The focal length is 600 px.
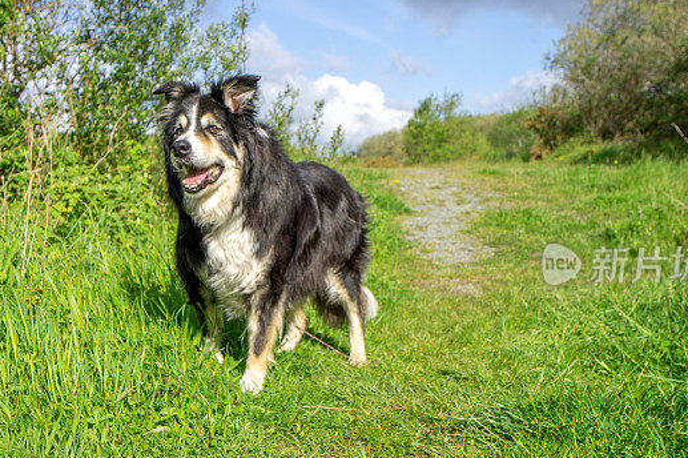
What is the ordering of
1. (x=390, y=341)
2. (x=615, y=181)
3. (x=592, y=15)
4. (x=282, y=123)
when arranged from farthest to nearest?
(x=592, y=15) → (x=615, y=181) → (x=282, y=123) → (x=390, y=341)

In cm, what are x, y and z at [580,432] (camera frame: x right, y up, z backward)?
(101, -87, -258)

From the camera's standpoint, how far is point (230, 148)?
125 inches

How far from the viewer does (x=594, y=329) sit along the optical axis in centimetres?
376

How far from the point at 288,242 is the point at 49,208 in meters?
1.84

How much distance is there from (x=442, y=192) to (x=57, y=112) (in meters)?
6.59

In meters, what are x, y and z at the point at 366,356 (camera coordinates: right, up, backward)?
(0.14, -0.84, -3.89)

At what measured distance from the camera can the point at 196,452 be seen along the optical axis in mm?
2457

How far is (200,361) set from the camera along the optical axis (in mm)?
3072

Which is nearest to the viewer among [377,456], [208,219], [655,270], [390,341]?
[377,456]

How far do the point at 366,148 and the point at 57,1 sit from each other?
3620 centimetres

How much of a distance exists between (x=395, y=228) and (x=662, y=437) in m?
5.15

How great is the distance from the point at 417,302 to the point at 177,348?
92.9 inches

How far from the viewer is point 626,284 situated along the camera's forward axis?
508 centimetres

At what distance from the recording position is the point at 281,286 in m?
3.34

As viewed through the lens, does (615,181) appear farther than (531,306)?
Yes

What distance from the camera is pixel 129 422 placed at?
2515 mm

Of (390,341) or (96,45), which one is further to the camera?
(96,45)

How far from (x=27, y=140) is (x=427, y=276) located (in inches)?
149

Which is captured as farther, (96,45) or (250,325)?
(96,45)

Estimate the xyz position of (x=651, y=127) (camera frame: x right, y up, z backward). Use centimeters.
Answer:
(635, 208, -1297)

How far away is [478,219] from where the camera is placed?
822 cm

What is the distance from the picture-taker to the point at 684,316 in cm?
360
